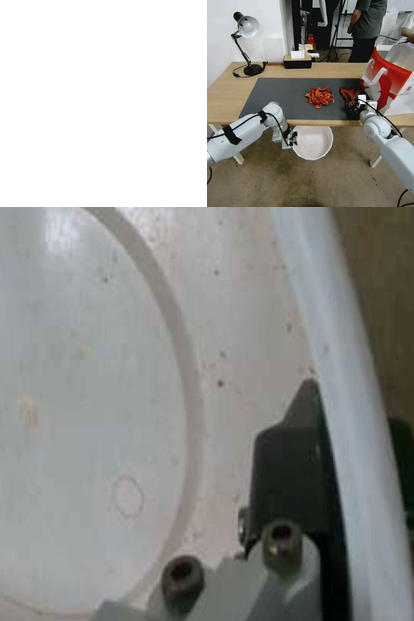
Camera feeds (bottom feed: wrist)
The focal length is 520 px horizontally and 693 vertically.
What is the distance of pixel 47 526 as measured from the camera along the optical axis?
0.20 metres

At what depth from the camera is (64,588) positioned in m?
0.20

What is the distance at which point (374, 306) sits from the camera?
751 millimetres

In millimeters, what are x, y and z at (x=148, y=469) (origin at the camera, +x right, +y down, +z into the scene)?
(-19, 14, 180)

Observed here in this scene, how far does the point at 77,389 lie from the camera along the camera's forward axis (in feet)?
0.60

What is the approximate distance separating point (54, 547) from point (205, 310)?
8.8 cm

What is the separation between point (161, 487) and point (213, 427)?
2.5 centimetres

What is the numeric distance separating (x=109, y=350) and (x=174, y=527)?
4.9 cm

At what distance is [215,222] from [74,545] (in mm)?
101

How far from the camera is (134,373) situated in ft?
0.57

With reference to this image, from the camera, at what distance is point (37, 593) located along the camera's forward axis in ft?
0.68

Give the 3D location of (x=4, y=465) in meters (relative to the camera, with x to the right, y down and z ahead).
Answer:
(-0.072, 0.014, 0.200)

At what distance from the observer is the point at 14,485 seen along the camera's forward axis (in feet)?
0.66

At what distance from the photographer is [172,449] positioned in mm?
176

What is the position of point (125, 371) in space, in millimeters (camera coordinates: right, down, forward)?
(-26, -11, 176)

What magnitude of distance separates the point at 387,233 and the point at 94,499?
636 mm

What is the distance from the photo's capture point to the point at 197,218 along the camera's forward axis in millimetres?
160
